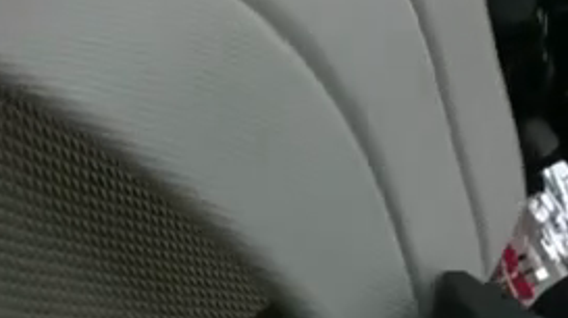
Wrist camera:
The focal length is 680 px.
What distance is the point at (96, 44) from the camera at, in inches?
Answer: 3.0 inches
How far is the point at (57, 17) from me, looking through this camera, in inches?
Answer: 3.1 inches
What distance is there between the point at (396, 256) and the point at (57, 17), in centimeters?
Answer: 5.6 centimeters
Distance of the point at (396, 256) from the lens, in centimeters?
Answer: 9.9 centimeters
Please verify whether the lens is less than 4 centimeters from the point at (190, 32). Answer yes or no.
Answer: no
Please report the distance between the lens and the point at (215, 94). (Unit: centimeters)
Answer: 8.1 centimeters
